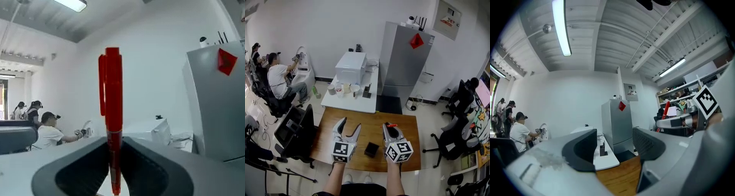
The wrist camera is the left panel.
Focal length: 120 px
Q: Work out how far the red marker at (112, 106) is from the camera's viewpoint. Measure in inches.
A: About 3 inches
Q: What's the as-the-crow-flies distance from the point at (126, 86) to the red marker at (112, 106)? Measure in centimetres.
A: About 169 centimetres
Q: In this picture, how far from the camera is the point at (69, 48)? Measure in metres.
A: About 2.61 metres
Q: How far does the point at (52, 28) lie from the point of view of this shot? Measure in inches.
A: About 77 inches
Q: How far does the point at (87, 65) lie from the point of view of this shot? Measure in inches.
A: About 88 inches
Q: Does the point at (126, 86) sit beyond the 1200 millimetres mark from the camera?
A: Yes
